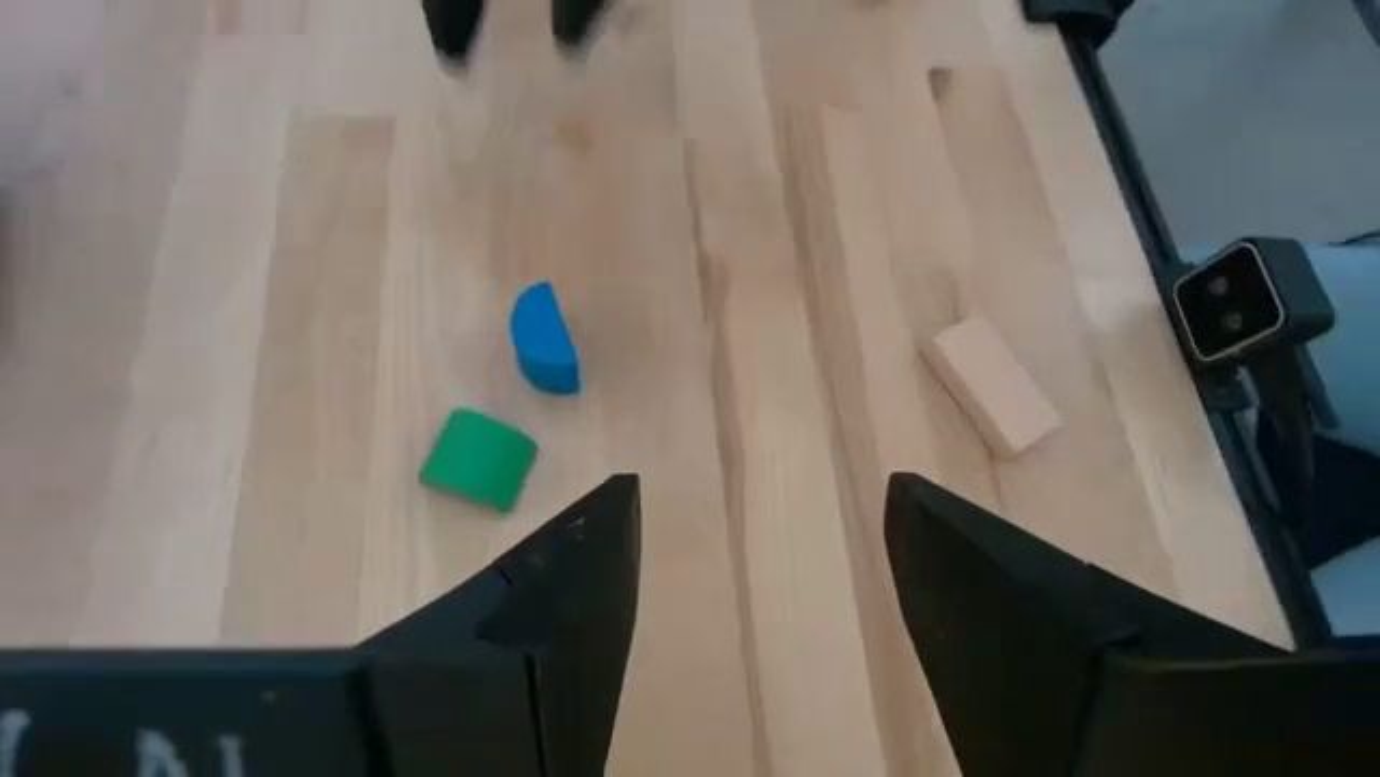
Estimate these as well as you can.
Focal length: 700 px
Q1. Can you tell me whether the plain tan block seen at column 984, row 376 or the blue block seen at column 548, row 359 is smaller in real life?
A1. The blue block.

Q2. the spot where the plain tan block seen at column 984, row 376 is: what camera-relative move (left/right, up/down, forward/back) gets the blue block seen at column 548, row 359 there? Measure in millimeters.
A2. Right by 180 mm, then down by 6 mm, then forward by 34 mm.

